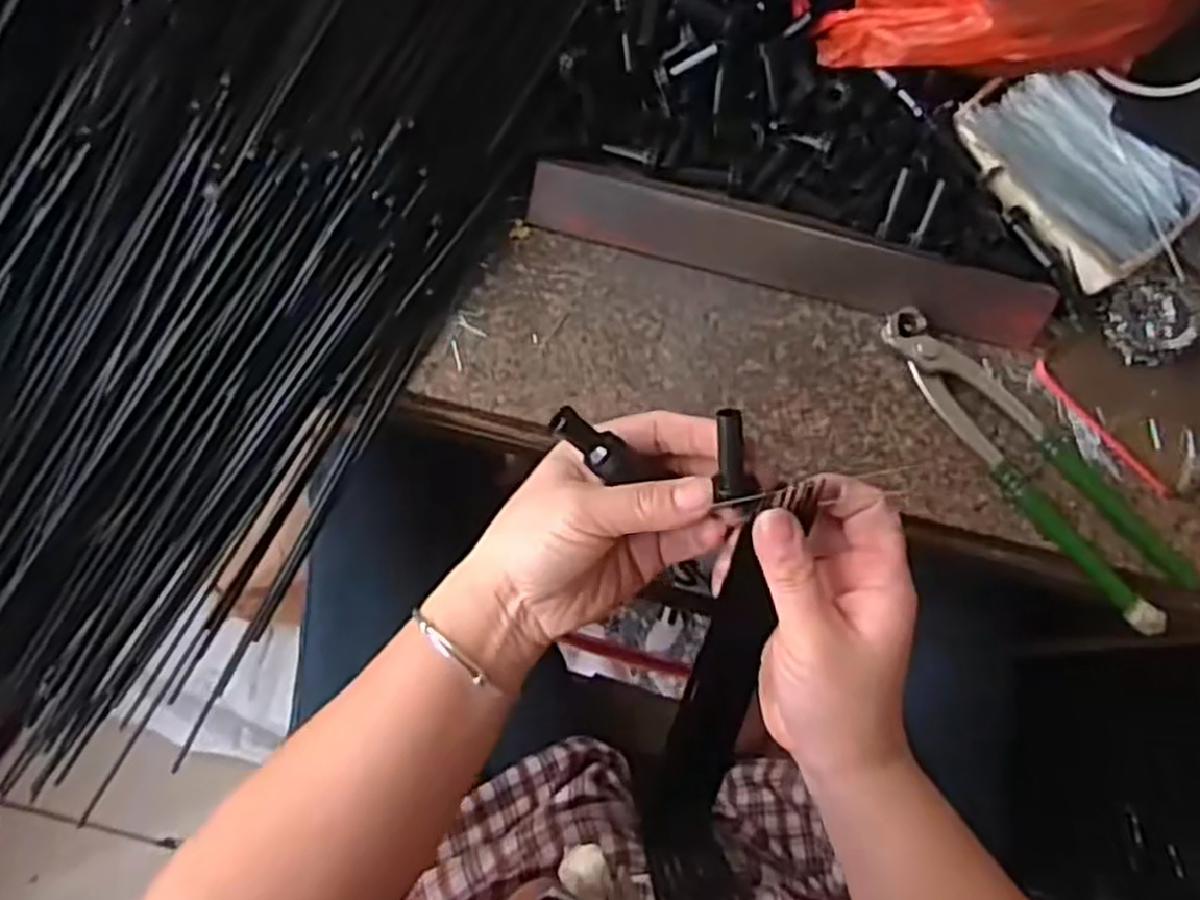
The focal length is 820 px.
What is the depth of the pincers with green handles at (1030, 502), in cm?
42.7
